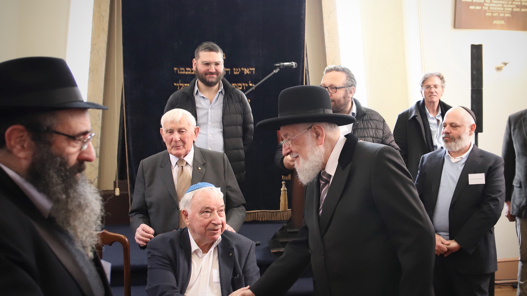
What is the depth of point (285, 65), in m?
4.402
